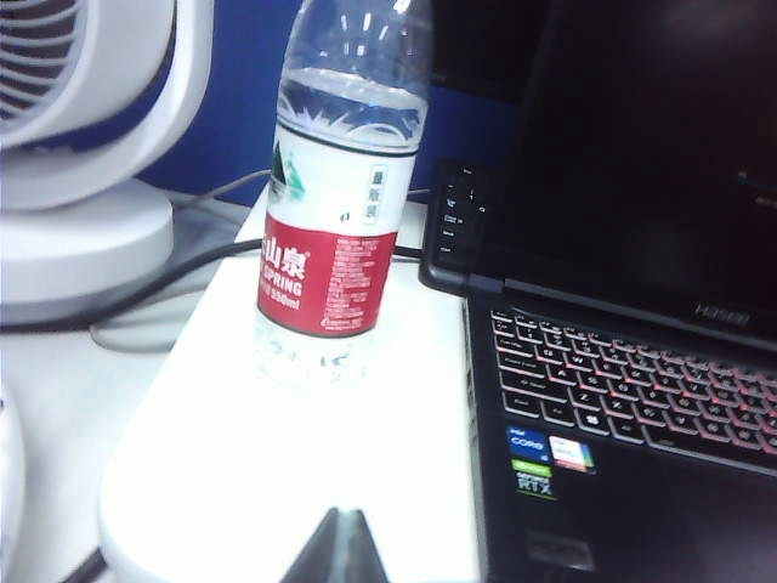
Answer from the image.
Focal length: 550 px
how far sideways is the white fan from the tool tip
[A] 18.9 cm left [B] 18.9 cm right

A

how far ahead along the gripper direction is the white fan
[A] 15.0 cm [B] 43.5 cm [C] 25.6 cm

C

